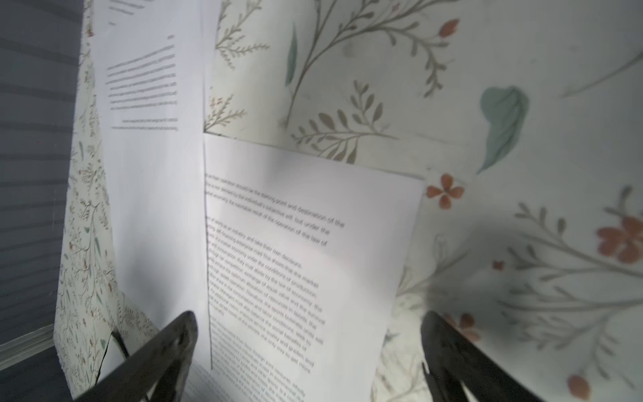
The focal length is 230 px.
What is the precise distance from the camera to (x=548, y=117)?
0.074 metres

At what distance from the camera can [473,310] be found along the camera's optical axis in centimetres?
9.2

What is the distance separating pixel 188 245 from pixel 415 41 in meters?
0.214

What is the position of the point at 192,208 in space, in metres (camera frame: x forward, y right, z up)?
(0.190, -0.099, -0.010)

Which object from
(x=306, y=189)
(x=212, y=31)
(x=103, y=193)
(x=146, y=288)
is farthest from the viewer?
(x=103, y=193)

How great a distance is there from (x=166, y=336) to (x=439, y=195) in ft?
0.369

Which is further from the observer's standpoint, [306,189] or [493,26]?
[306,189]

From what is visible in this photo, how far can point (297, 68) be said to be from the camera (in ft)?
0.397

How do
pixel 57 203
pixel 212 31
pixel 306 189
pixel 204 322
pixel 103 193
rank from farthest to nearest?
pixel 57 203
pixel 103 193
pixel 204 322
pixel 212 31
pixel 306 189

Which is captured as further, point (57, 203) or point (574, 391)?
point (57, 203)

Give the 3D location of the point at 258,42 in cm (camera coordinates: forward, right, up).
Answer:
(13.3, -3.1, 8.4)

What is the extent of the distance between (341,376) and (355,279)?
0.059m

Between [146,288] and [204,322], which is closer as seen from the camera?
[204,322]

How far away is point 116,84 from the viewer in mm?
240

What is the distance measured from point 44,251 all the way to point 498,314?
794 millimetres

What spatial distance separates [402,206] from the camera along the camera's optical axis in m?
0.101

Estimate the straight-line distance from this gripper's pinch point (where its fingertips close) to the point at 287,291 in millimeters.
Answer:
54

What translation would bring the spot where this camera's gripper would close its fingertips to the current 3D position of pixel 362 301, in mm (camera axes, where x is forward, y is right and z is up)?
(24, 28, -1)

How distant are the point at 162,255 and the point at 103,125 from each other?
0.565ft

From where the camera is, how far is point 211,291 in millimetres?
192

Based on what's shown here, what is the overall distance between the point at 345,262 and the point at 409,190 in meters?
0.048

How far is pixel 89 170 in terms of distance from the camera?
0.320m

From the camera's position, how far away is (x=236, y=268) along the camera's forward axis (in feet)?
0.558

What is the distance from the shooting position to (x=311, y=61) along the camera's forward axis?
116 millimetres

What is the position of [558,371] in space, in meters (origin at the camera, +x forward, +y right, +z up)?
(0.080, 0.088, -0.058)

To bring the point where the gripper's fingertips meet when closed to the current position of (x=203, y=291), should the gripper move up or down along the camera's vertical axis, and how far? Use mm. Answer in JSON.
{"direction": "down", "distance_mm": 28}

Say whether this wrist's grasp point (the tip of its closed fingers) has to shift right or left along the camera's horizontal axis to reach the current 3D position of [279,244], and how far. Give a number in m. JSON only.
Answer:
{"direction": "left", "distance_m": 0.019}
